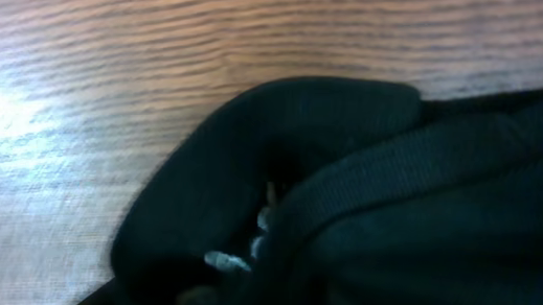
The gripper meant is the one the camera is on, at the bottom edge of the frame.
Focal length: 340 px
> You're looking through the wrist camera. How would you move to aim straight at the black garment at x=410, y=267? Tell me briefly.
Slide 5.6 cm to the right and 0.1 cm up.
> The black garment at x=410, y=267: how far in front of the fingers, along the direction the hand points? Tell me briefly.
1.0 cm more.
